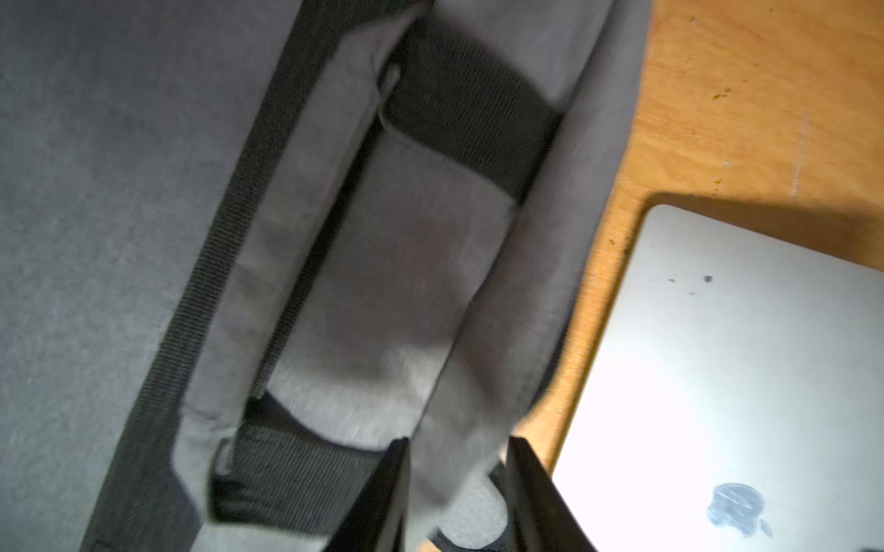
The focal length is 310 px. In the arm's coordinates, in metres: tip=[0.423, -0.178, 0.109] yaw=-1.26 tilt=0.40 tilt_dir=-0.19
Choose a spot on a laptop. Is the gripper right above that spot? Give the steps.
Laptop: at (723, 449)
Going straight down, the gripper lands at: (415, 348)
Offset right in the picture ≈ 0.225 m
Offset up in the picture ≈ -0.087 m
Picture right, in the arm's axes = (cos(yaw), sin(yaw)) = (cos(-1.26), sin(-1.26)) = (0.306, -0.952)
Picture up, in the arm's axes = (-sin(yaw), cos(yaw)) = (0.952, 0.306)
Move = offset right × picture right + offset up × picture up = 0.225 × (0.306, -0.952) + (-0.087) × (0.952, 0.306) = (-0.014, -0.241) m
New position = tip + move = (0.423, -0.178) + (-0.014, -0.241) = (0.409, -0.419) m
Distance to move = √((-0.014)² + (-0.241)²) = 0.241 m
Lined up (within 0.02 m)? 0.241 ≥ 0.02, so no
